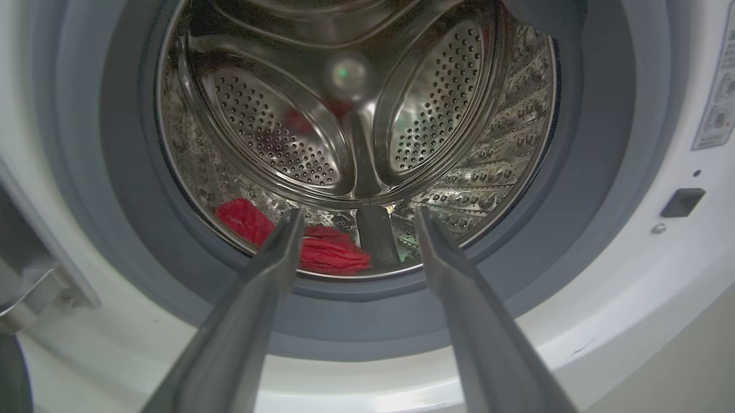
Pixel (142, 31) is it farther from camera than the clothes at (327, 255)?
Options: No | Yes
No

Give me the depth of pixel (438, 338).
Options: 51 centimeters | 24 centimeters
24 centimeters

Which is more close to camera, pixel (681, 121) or pixel (183, 207)?
Options: pixel (183, 207) | pixel (681, 121)
pixel (681, 121)

Report the depth value at pixel (333, 57).
Options: 19 centimeters | 12 centimeters | 30 centimeters | 46 centimeters
46 centimeters

what is distance of pixel (510, 241) to the camera
Options: 76 centimeters | 25 centimeters | 44 centimeters
25 centimeters

